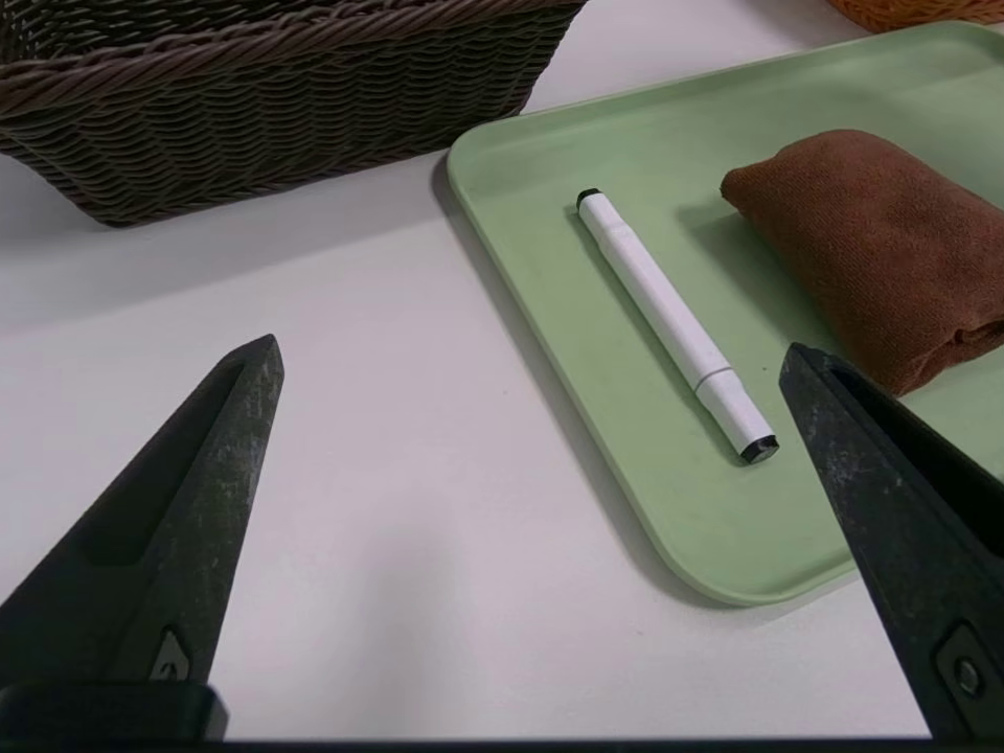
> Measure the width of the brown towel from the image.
0.072 meters
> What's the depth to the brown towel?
0.258 meters
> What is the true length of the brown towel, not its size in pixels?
0.116 meters
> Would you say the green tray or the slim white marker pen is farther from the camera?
the green tray
